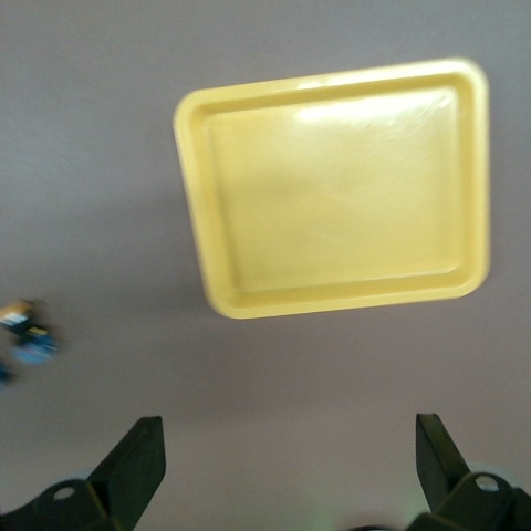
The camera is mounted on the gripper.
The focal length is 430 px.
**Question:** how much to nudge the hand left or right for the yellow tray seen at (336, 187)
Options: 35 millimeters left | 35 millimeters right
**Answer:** 35 millimeters right

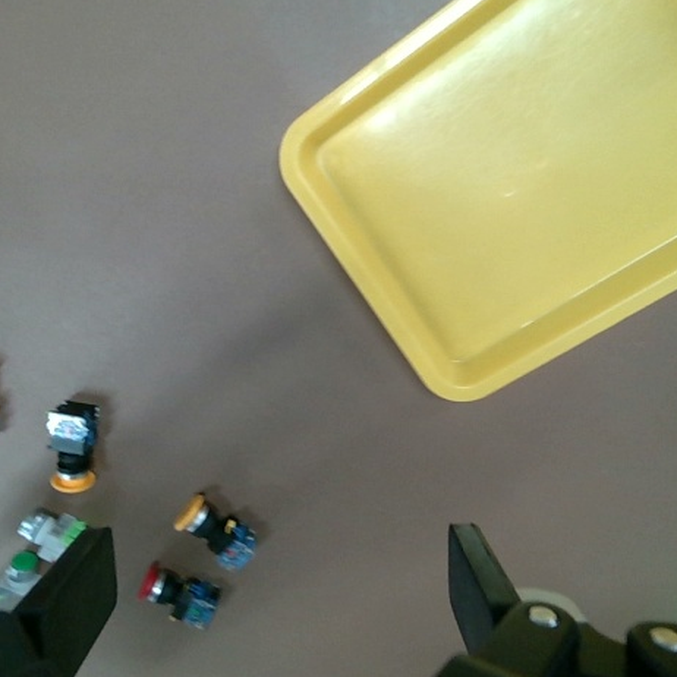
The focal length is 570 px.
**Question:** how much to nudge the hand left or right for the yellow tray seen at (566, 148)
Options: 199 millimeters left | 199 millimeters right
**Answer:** 199 millimeters right

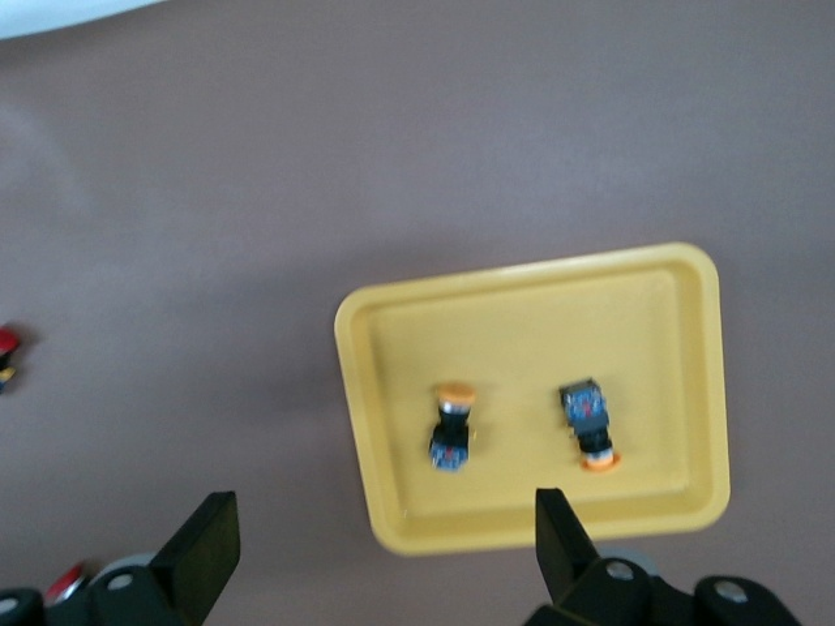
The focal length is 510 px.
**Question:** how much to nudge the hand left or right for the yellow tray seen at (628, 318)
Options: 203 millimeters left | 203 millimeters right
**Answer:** 203 millimeters right

